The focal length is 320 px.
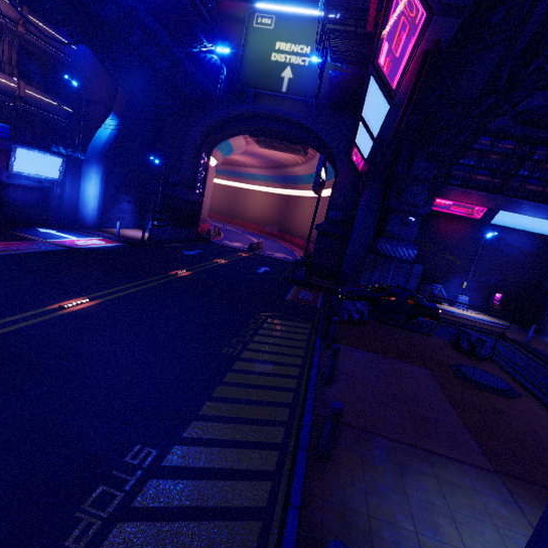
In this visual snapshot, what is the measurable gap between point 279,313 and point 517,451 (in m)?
9.07

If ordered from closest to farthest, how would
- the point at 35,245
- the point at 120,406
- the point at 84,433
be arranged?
the point at 84,433 → the point at 120,406 → the point at 35,245

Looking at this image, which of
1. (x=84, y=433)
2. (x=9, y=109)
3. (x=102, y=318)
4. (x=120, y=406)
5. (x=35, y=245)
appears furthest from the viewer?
(x=9, y=109)

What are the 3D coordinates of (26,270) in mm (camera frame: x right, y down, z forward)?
(-9641, -111, 12374)

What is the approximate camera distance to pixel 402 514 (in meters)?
4.89

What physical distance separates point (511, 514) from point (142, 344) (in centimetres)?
865

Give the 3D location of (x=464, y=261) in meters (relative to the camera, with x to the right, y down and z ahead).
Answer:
(15.28, -0.94, 26.24)

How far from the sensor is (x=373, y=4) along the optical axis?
8449mm

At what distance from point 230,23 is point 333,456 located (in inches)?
1215

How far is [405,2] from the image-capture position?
7419 mm

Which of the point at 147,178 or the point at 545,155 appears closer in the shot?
the point at 545,155

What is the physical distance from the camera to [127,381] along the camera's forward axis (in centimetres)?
692

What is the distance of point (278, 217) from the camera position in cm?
5732

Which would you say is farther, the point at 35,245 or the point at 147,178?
the point at 147,178

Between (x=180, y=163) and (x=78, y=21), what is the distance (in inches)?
521

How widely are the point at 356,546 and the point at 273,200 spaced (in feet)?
189

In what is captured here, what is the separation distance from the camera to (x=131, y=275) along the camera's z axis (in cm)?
1492

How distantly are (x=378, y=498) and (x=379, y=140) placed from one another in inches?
577

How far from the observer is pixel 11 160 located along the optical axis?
1816 centimetres

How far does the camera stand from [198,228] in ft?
115

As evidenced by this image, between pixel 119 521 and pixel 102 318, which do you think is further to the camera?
pixel 102 318

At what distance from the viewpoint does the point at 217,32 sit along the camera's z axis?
1031 inches

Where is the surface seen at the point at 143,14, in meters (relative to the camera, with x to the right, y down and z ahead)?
(-6.62, -13.05, 16.77)
